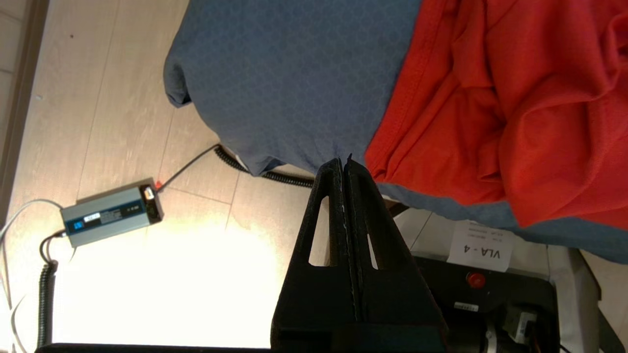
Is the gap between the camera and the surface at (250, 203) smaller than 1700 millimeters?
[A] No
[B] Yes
[B]
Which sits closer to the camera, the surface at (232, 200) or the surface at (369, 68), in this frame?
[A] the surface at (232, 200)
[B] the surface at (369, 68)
[B]
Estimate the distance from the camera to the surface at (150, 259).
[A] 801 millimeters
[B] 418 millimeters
[A]
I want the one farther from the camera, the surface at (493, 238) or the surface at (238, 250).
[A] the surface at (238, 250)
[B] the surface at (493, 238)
[A]
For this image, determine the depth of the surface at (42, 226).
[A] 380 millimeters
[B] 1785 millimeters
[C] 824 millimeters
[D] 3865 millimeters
[C]
